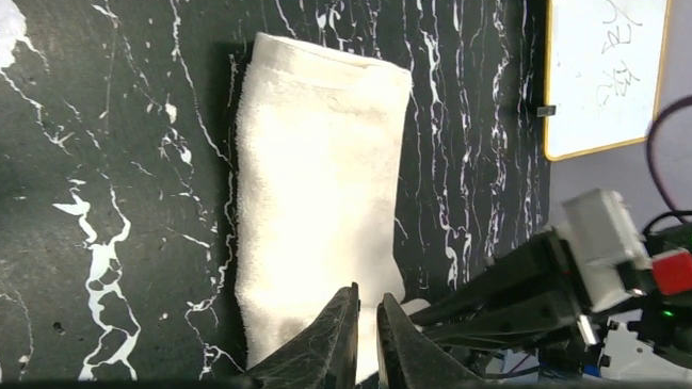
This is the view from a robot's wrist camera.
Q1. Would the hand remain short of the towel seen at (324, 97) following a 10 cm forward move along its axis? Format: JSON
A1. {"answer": true}

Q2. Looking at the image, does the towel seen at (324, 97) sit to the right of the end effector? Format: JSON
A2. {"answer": false}

